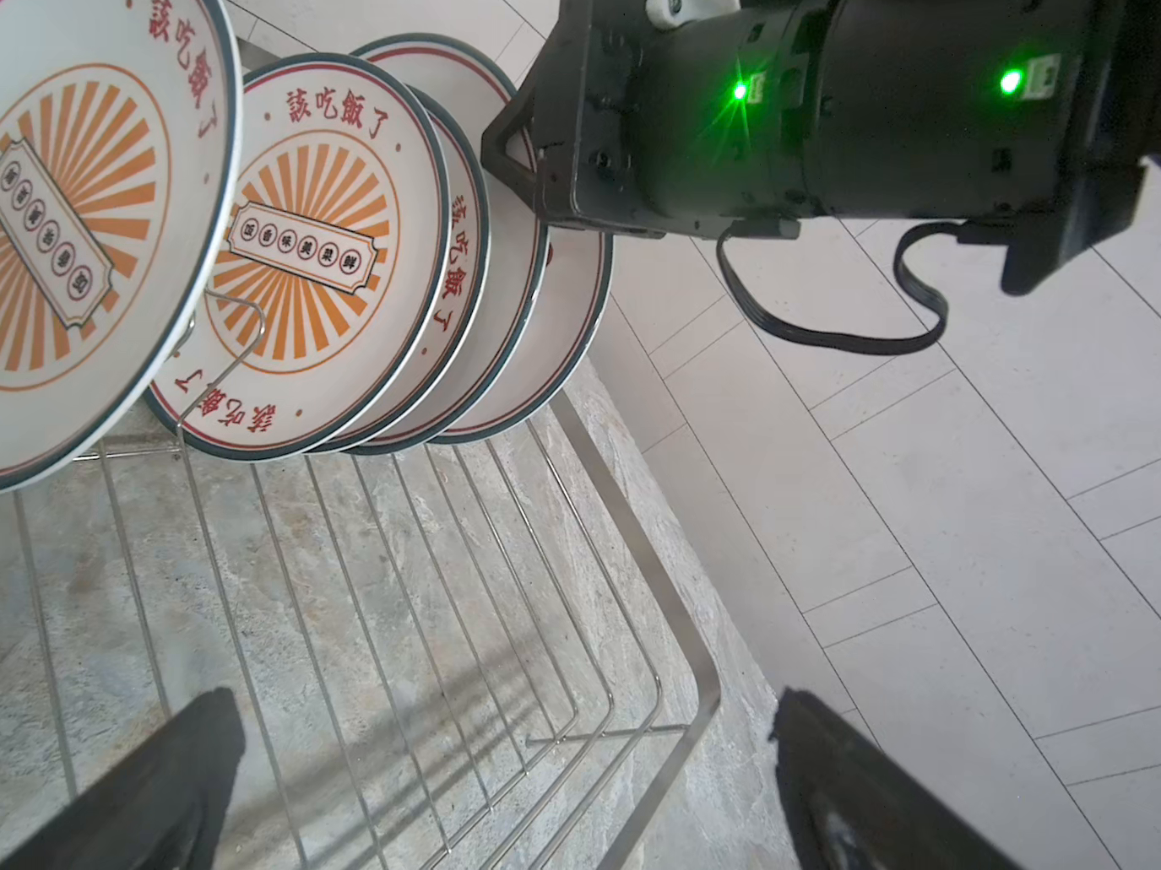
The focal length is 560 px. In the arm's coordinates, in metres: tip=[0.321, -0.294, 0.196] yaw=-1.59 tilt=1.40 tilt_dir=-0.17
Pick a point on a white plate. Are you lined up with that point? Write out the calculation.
White plate: at (78, 83)
Spot straight below the gripper: below the picture
Gap right in the picture: about -0.147 m
Gap up in the picture: about 0.187 m
Picture right, in the arm's axes = (cos(yaw), sin(yaw)) = (cos(-1.59), sin(-1.59)) = (-0.019, -1.000)
Picture up, in the arm's axes = (-sin(yaw), cos(yaw)) = (1.000, -0.019)
Move = gap right * picture right + gap up * picture up = -0.147 * (-0.019, -1.000) + 0.187 * (1.000, -0.019) = (0.190, 0.143) m
New position = tip + move = (0.321, -0.294) + (0.190, 0.143) = (0.511, -0.151) m
Distance to move = sqrt(0.190^2 + 0.143^2) = 0.238 m
Lined up (within 0.02 m)? 0.238 >= 0.02, so no
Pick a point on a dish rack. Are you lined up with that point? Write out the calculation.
Dish rack: at (433, 611)
Spot straight below the gripper: below the picture
Gap right in the picture: about 0.106 m
Gap up in the picture: about 0.144 m
Picture right, in the arm's axes = (cos(yaw), sin(yaw)) = (cos(-1.59), sin(-1.59)) = (-0.019, -1.000)
Picture up, in the arm's axes = (-sin(yaw), cos(yaw)) = (1.000, -0.019)
Move = gap right * picture right + gap up * picture up = 0.106 * (-0.019, -1.000) + 0.144 * (1.000, -0.019) = (0.142, -0.109) m
New position = tip + move = (0.321, -0.294) + (0.142, -0.109) = (0.463, -0.403) m
Distance to move = sqrt(0.142^2 + (-0.109)^2) = 0.179 m
Lined up (within 0.02 m)? 0.179 >= 0.02, so no
